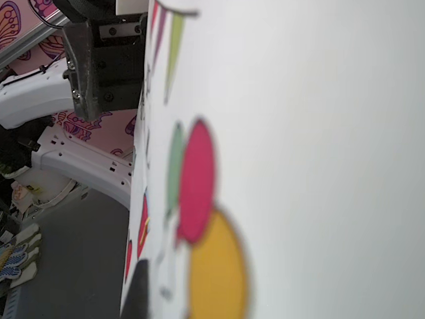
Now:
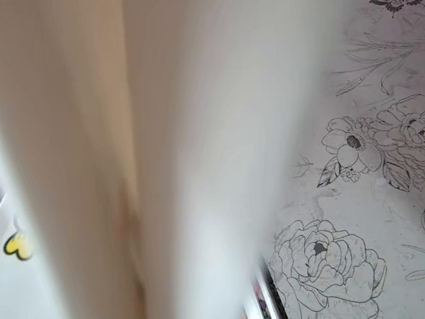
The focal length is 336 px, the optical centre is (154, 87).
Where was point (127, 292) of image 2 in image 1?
moved
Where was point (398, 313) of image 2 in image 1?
out of view
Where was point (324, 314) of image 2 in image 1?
out of view
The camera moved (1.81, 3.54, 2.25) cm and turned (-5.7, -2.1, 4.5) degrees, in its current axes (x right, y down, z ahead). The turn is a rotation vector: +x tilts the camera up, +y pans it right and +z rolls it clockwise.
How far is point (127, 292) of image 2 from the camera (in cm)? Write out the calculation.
Same point in image 1: it moved, so can't triangulate
Depth: about 8.2 cm
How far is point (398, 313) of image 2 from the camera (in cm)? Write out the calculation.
Same point in image 1: out of view, so can't triangulate
Depth: about 35.6 cm
